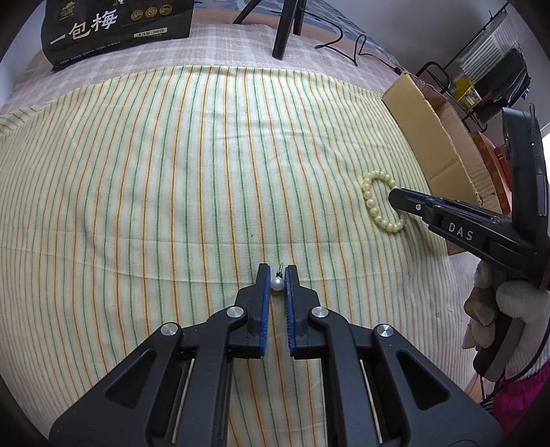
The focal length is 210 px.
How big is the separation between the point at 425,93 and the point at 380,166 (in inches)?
8.99

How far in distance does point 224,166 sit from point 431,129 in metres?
0.243

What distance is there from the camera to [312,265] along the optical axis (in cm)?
13.6

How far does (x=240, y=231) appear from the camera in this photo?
12.9 cm

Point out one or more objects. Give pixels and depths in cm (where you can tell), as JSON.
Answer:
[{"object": "metal rack", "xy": [481, 69]}, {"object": "striped cloth", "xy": [155, 172], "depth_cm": 12.4}, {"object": "white pearl earring", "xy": [277, 283], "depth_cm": 12.2}]

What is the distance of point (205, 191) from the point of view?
13.1cm

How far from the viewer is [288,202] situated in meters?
0.146

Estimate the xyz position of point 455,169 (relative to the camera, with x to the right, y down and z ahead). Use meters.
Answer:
(0.205, -0.054, 0.173)

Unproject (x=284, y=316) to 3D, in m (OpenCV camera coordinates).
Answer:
(0.006, 0.061, 0.120)

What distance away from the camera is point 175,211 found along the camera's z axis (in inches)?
4.74

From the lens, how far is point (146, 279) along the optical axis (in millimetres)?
102

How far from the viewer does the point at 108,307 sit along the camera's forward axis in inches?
3.41

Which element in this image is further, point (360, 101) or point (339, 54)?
point (339, 54)

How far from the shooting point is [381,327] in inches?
2.41

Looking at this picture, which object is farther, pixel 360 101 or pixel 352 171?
pixel 360 101

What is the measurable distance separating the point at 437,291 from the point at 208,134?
267mm

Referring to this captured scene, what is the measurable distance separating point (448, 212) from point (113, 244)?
21.4cm

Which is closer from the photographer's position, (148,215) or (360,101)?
(148,215)
